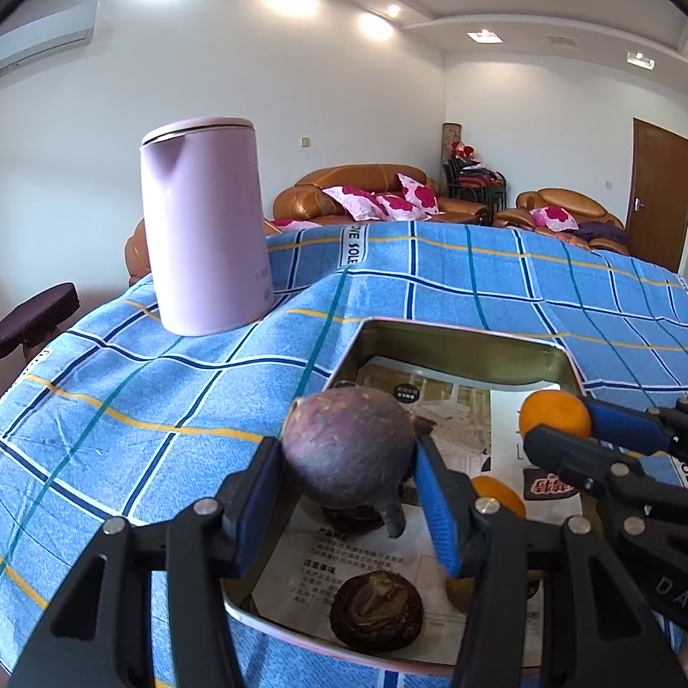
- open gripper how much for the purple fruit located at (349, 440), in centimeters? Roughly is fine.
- approximately 4 cm
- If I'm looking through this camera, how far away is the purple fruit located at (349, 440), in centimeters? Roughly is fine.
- approximately 10 cm
